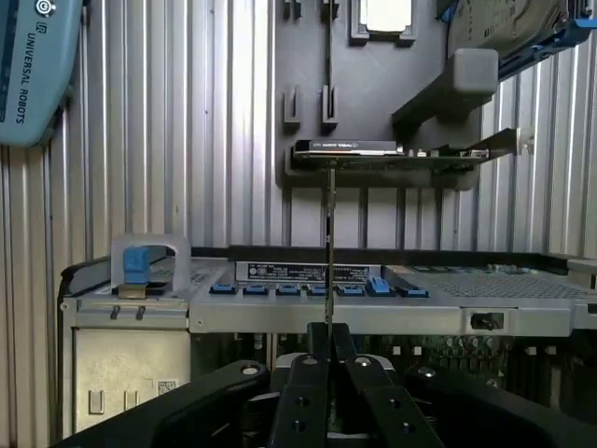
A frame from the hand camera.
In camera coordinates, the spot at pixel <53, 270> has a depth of 36.4 cm.
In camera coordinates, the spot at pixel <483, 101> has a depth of 25.1 cm.
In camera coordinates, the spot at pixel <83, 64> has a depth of 35.9 cm.
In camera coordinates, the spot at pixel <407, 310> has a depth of 21.2 cm.
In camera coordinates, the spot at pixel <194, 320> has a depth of 20.6 cm.
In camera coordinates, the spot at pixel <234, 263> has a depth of 35.9 cm.
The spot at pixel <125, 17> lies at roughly 36.1 cm from the camera.
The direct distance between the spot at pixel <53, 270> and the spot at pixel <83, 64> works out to 20.6 cm.
